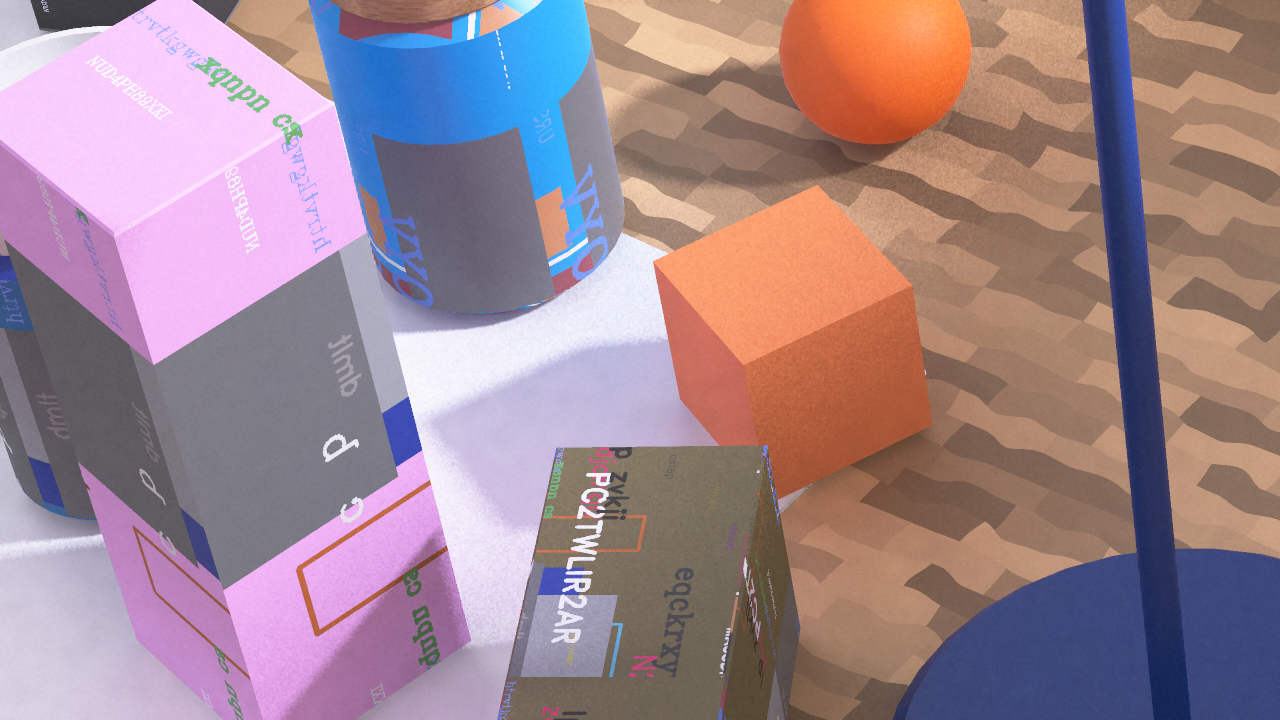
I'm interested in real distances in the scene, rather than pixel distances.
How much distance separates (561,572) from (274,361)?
3.69 inches

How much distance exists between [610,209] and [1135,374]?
31.3cm

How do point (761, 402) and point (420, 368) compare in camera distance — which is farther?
point (420, 368)

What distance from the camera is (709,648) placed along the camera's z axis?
109.8 centimetres

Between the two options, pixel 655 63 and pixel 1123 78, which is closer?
pixel 1123 78

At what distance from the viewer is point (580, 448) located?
1160 millimetres

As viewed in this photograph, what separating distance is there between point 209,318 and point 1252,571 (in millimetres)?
295

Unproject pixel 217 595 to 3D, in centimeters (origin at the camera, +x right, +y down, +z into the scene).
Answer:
(-11.3, 6.3, 114.7)

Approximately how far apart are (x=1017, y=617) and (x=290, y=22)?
0.400 meters

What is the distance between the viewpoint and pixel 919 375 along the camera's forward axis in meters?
1.238

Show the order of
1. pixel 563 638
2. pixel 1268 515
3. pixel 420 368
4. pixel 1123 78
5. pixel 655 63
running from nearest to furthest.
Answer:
pixel 1123 78 < pixel 563 638 < pixel 1268 515 < pixel 420 368 < pixel 655 63

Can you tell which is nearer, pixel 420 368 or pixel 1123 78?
pixel 1123 78

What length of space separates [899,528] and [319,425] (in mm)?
186

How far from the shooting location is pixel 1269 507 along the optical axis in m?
1.209

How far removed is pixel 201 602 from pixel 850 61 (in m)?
0.286

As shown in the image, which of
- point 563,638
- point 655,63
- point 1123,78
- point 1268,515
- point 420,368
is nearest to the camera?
point 1123,78

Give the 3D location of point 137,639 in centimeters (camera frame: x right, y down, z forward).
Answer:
(-14.5, 8.1, 123.4)

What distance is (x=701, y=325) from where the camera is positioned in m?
1.223

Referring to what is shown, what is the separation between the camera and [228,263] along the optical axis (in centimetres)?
108.6

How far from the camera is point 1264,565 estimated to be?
116.8cm

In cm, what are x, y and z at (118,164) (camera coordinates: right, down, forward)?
(-13.1, -4.9, 107.7)

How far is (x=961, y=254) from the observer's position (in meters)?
1.308

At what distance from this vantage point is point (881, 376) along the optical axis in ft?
4.037
